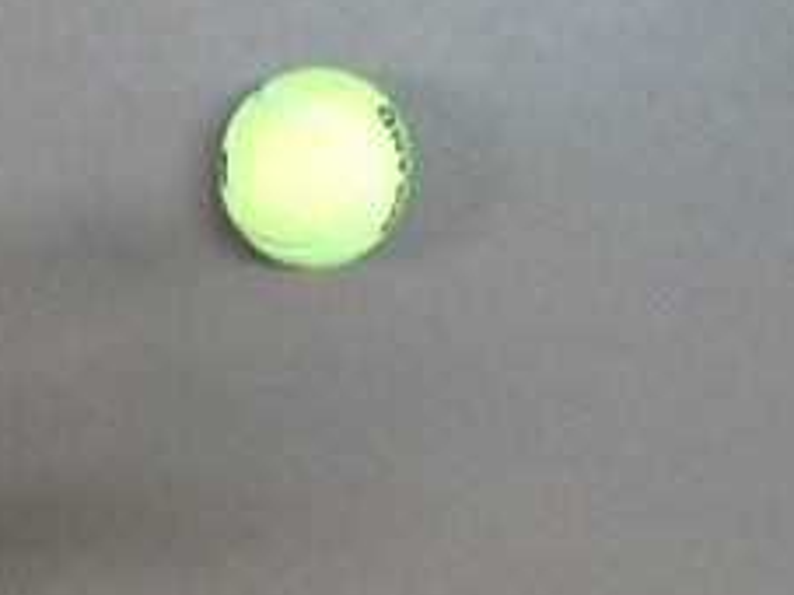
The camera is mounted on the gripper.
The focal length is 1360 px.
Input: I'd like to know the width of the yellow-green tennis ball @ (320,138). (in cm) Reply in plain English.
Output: Maybe 6.3cm.
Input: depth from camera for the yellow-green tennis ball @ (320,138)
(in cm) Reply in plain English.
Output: It's roughly 44.5cm from the lens.
